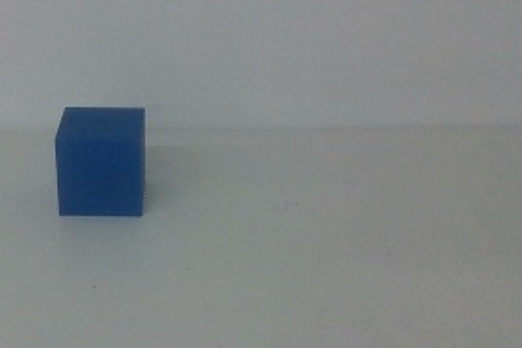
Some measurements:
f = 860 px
Let me know the depth of the blue cube at column 102, row 163.
Options: 31.6 centimeters | 83.0 centimeters | 51.2 centimeters
51.2 centimeters
For a two-finger grasp, how wide is the blue cube at column 102, row 163?
Options: 5.2 centimeters | 10.3 centimeters | 39.8 centimeters | 20.3 centimeters
5.2 centimeters
